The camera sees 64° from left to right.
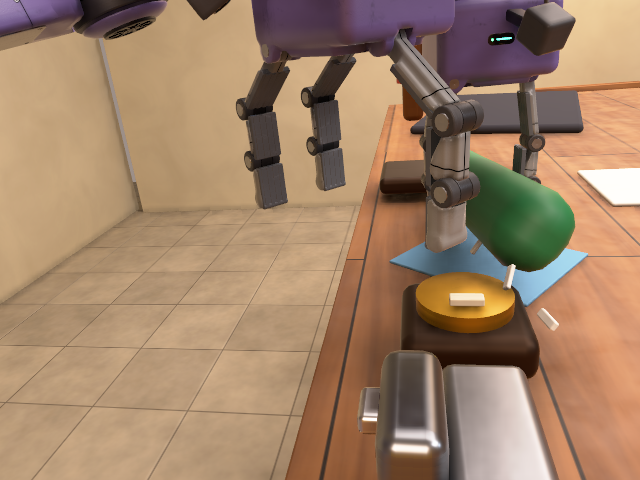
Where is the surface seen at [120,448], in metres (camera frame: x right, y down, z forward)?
(-0.525, 0.549, 1.340)

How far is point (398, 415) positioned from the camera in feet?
0.604

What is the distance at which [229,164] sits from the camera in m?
3.009

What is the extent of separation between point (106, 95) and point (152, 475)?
2403 millimetres

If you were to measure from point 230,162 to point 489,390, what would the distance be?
2.897 metres

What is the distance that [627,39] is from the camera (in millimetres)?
2427

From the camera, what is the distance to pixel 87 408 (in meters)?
1.503

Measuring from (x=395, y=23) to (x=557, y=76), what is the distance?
2657 millimetres

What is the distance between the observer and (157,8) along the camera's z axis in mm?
498

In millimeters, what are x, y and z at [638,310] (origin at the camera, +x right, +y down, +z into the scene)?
(240, 53, 383)

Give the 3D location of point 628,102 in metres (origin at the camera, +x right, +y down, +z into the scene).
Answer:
(0.705, -0.314, 1.163)

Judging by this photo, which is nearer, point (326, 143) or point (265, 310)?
point (326, 143)

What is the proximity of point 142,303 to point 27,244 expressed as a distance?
724mm

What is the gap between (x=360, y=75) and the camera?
8.829 ft

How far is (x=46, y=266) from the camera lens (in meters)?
2.476

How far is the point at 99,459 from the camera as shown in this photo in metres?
1.310

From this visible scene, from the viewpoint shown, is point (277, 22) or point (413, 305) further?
point (413, 305)

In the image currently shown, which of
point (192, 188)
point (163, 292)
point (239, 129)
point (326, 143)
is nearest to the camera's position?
point (326, 143)

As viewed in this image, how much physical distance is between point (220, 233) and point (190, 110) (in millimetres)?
753

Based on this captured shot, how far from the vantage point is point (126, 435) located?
138.3 centimetres

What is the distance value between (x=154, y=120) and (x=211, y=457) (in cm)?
221.7

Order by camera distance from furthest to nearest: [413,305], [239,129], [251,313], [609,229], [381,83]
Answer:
[239,129]
[381,83]
[251,313]
[609,229]
[413,305]
